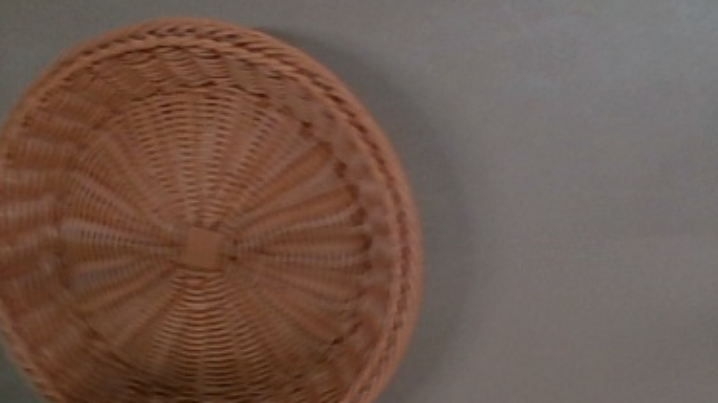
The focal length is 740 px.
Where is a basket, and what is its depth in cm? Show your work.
Pixel: (201, 256)
Edge pixels: (47, 399), (350, 96)
Size in the image = √((350 − 47)² + (399 − 96)²) = 429 px
Physical size ≈ 28.5 cm
Distance from the camera = focal length × physical size ÷ size in the image = 740 × 28.5 ÷ 429 = 49.2 cm
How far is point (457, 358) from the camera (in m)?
0.517
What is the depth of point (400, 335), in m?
0.463
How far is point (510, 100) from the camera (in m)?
0.479
